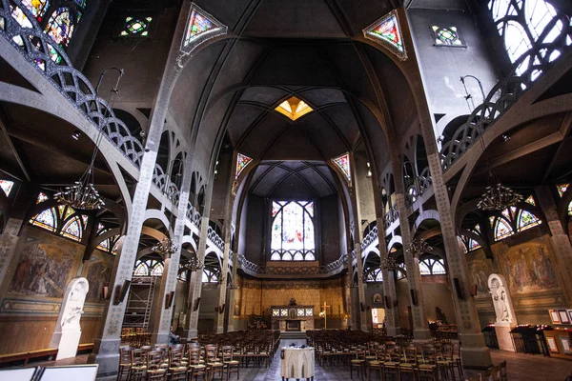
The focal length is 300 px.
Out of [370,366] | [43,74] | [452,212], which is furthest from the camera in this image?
[452,212]

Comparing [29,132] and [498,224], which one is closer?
[29,132]

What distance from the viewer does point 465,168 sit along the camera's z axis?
30.6ft

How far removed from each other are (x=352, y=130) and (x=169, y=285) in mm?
17262

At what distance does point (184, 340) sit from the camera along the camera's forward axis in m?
15.9

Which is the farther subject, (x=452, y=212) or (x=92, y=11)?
(x=92, y=11)

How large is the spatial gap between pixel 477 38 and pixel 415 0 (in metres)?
3.34

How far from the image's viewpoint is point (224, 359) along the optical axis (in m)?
8.88

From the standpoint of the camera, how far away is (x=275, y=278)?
3080 centimetres

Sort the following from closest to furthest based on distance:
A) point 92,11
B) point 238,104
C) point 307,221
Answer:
point 92,11
point 238,104
point 307,221

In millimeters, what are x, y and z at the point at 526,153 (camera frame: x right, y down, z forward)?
(6918, -1055, 8680)

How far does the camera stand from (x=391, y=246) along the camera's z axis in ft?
56.5

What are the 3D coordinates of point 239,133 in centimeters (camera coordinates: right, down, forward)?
(-371, -455, 2423)

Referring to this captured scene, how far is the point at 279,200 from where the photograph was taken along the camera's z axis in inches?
1382

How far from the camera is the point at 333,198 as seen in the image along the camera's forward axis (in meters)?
34.0

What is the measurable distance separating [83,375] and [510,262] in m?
16.0

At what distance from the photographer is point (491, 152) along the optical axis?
885 centimetres

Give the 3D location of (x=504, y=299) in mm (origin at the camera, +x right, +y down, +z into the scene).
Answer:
(9944, 4961, 13727)

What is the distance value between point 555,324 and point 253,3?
60.3 ft

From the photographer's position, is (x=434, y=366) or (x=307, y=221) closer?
(x=434, y=366)

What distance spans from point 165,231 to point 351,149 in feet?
51.2

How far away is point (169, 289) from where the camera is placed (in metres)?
13.1

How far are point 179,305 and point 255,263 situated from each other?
29.0 ft
